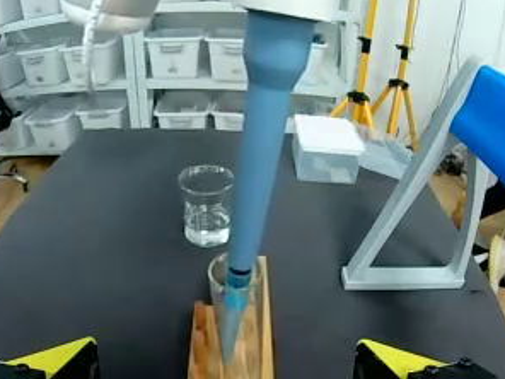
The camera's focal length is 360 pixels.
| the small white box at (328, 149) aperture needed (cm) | 12 |
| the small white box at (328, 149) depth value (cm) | 54 |
